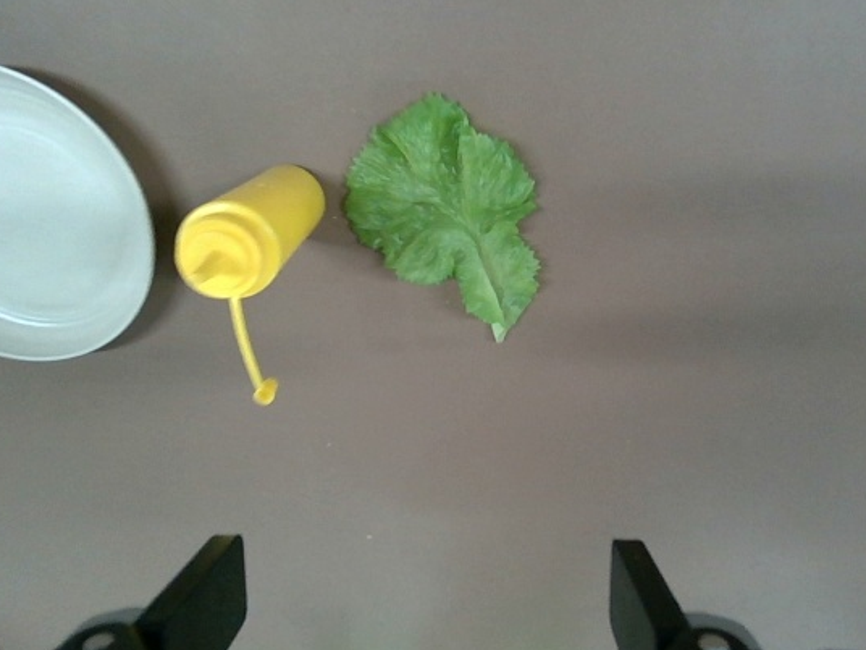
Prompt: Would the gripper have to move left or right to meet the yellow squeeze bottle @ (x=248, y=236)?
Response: Left, that's it.

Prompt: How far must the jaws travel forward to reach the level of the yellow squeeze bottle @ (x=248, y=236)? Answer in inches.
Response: Something like 5.2 inches.

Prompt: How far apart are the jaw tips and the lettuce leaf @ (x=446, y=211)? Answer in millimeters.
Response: Distance is 281 millimeters.

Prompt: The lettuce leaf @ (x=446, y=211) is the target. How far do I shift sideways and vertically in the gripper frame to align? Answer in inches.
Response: It's 0.2 inches to the left and 4.2 inches up.

